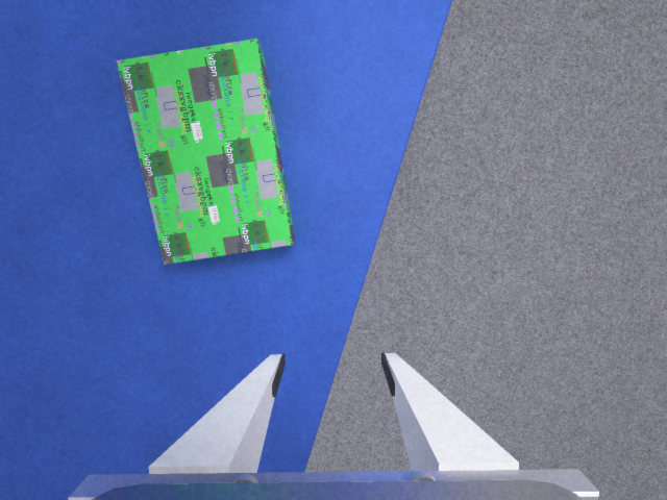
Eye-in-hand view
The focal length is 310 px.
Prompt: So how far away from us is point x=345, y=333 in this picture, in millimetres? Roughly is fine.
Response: 349 mm

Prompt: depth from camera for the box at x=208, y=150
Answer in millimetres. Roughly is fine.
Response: 291 mm

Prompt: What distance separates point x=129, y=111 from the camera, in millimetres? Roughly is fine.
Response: 285 mm

